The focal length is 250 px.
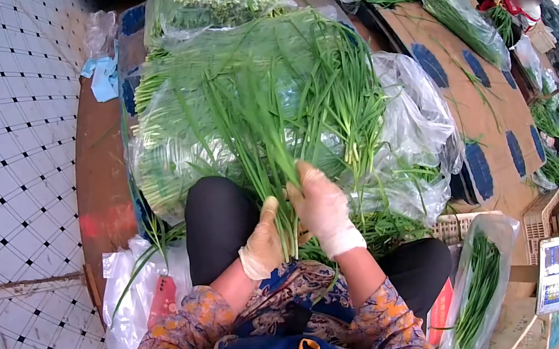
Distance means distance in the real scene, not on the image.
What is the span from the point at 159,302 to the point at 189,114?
475mm

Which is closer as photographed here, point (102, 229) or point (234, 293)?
point (234, 293)

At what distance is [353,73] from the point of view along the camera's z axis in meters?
0.537

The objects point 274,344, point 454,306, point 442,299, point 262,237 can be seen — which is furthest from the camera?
point 442,299

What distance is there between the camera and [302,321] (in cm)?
35.7

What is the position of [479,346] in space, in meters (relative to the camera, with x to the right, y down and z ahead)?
(0.539, 0.421, 0.385)

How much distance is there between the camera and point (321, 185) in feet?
1.160

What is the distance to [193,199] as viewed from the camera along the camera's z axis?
1.423ft

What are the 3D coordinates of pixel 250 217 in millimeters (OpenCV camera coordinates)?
(-54, 79, 461)

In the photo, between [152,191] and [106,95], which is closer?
[152,191]

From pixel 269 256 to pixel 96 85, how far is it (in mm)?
1081

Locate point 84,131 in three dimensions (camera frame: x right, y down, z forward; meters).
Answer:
(-0.848, -0.223, 0.865)

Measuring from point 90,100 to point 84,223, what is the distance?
563 mm

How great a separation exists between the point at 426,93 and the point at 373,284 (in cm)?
68.0

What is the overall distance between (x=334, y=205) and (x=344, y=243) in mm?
55

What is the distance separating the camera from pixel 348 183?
0.583m

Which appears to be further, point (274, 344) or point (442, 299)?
point (442, 299)

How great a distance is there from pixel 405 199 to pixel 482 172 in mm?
483

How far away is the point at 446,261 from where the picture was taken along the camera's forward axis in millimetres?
439

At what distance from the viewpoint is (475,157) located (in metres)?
0.790

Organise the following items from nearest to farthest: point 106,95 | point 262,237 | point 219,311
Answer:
point 219,311 → point 262,237 → point 106,95

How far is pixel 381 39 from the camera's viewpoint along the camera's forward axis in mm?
1005

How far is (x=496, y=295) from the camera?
0.408 m
